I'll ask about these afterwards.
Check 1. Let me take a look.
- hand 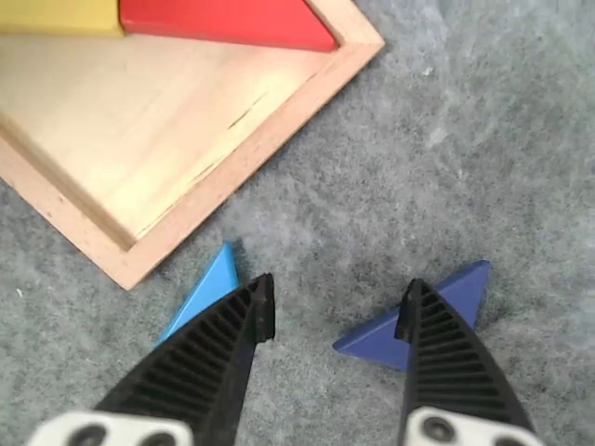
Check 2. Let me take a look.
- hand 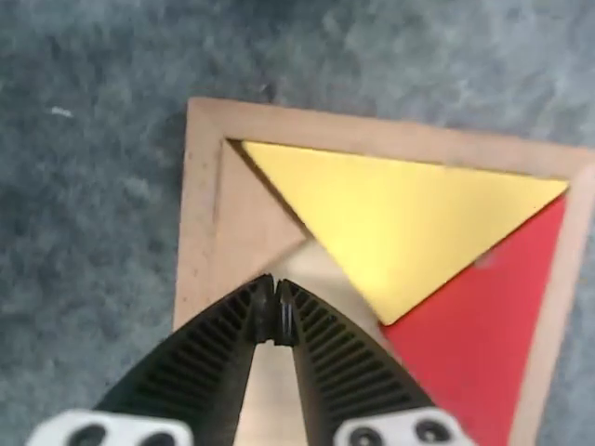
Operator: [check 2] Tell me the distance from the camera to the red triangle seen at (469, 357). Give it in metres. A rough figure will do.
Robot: 0.14 m
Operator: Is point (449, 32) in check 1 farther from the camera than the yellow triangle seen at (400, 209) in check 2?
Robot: yes
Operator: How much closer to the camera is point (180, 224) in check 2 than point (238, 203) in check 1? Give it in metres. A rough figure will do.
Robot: 0.03 m
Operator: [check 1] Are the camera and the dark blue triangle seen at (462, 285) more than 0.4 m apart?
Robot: no
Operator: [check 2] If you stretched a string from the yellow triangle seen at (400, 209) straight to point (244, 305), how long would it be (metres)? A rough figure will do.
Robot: 0.05 m
